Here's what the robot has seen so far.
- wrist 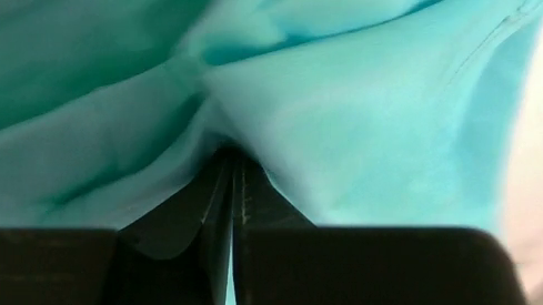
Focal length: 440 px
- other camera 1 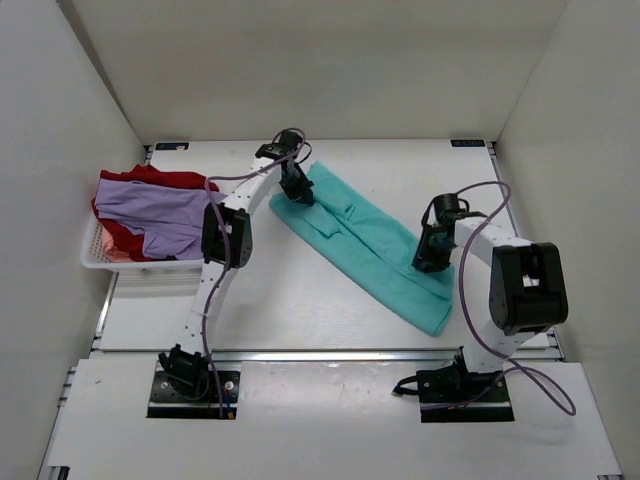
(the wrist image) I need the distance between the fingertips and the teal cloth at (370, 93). 5.5 centimetres
